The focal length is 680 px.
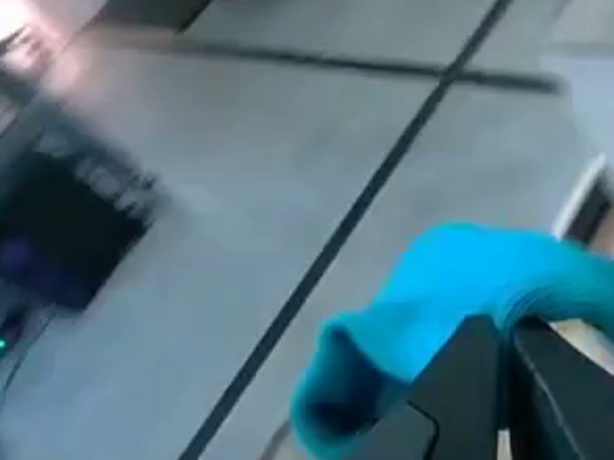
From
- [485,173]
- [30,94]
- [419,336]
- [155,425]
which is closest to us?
[419,336]

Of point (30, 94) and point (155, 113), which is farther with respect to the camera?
point (155, 113)

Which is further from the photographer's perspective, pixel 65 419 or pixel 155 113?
pixel 155 113

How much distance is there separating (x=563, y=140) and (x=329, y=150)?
933 millimetres

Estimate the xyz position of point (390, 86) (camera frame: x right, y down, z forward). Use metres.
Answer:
(0.318, -0.543, 2.541)

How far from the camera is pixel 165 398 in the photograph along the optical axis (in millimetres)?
2282

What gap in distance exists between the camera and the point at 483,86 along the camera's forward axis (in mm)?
2203

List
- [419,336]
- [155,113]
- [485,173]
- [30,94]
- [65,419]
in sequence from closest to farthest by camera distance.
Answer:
[419,336] < [485,173] < [65,419] < [30,94] < [155,113]

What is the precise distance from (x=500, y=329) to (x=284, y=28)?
3.403 metres

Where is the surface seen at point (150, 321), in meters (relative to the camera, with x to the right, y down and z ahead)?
(-0.545, 0.331, 2.588)

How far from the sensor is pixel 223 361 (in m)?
2.210

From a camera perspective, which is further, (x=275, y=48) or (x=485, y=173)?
(x=275, y=48)

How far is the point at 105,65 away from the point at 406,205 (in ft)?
9.559

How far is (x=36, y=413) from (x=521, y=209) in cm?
191.9

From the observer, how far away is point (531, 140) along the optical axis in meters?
1.923

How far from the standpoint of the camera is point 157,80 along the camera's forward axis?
12.636 ft

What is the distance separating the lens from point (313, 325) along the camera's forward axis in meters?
2.046

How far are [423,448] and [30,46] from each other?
4.727 meters

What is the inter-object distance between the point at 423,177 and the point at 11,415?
180.0cm

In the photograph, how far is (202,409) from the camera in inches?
84.32

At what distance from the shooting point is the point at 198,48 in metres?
3.799

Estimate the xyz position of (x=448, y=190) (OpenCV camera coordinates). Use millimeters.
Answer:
(432, -121, 2018)

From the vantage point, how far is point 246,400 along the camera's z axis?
2.043 metres
